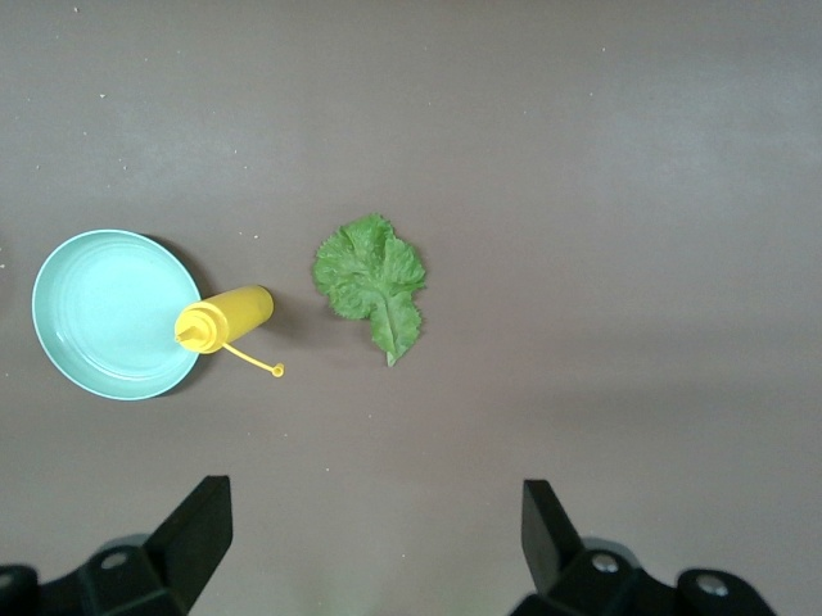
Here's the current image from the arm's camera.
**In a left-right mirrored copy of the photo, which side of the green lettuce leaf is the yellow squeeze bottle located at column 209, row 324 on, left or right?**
right

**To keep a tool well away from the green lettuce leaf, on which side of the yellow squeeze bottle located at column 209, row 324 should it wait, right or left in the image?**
left

